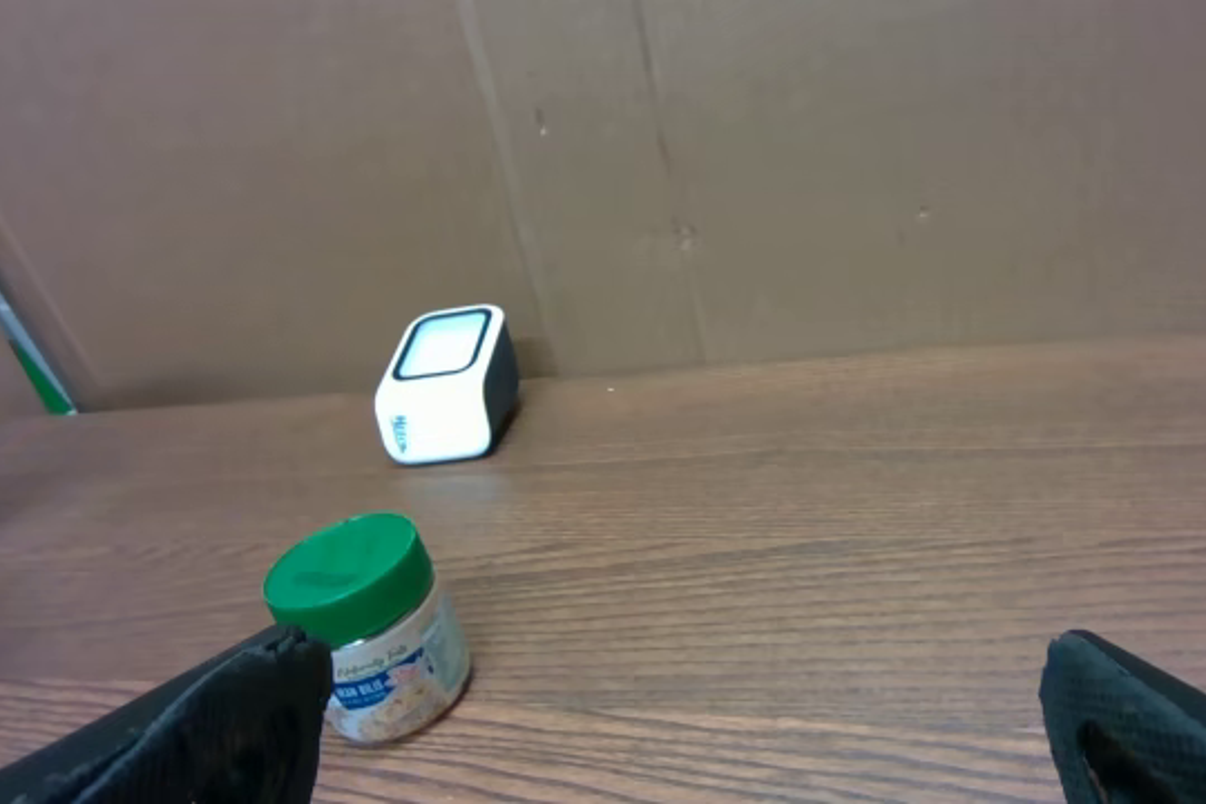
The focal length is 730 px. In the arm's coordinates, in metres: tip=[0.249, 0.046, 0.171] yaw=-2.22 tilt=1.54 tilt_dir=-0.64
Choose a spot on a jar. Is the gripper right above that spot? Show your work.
Jar: at (356, 590)
Spot straight below the gripper: below the image
Offset right in the image ≈ -0.160 m
Offset up in the image ≈ 0.157 m
Image right, in the arm's axes = (cos(yaw), sin(yaw)) = (cos(-2.22), sin(-2.22)) = (-0.605, -0.797)
Image up, in the arm's axes = (-sin(yaw), cos(yaw)) = (0.797, -0.605)
Move = offset right × image right + offset up × image up = -0.160 × (-0.605, -0.797) + 0.157 × (0.797, -0.605) = (0.222, 0.033) m
New position = tip + move = (0.249, 0.046) + (0.222, 0.033) = (0.471, 0.079) m
Length of the move = √(0.222² + 0.033²) = 0.224 m
Lined up (within 0.02 m)? 0.224 ≥ 0.02, so no
